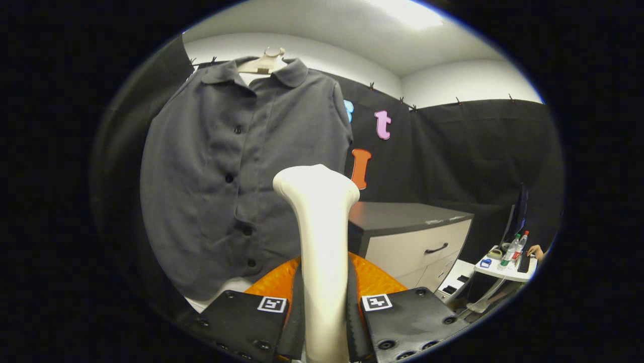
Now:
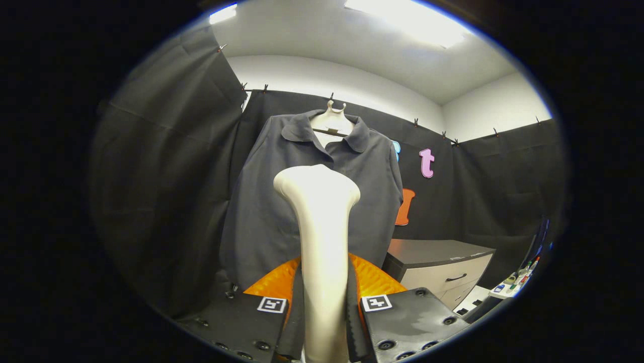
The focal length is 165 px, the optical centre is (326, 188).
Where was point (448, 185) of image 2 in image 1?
[406, 148]
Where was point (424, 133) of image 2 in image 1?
[380, 96]
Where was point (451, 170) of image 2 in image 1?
[409, 133]
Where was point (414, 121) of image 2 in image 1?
[370, 84]
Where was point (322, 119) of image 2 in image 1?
[254, 63]
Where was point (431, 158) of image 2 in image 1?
[388, 120]
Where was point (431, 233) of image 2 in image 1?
[392, 199]
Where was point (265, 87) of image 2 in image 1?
[213, 60]
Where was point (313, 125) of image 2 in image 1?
[241, 68]
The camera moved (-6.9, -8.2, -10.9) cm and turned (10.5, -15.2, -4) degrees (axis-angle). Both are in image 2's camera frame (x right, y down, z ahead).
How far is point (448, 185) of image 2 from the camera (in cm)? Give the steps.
Same point in image 1: (406, 148)
Lens distortion: too large to triangulate
Estimated depth ~ 125.7 cm
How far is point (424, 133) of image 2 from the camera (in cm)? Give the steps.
Same point in image 1: (380, 96)
Lens distortion: too large to triangulate
Estimated depth ~ 130.5 cm
